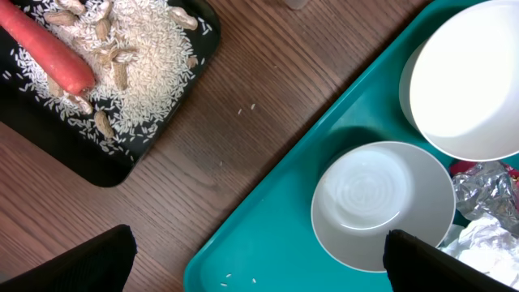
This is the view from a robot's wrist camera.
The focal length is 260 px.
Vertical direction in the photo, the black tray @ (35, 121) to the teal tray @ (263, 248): down.
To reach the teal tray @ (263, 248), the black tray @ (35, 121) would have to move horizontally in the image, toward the right.
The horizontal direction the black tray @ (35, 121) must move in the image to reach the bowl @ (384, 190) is right.
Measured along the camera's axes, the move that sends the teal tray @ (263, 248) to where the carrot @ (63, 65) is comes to 17.4 cm to the left, 18.2 cm up and 6.2 cm back.
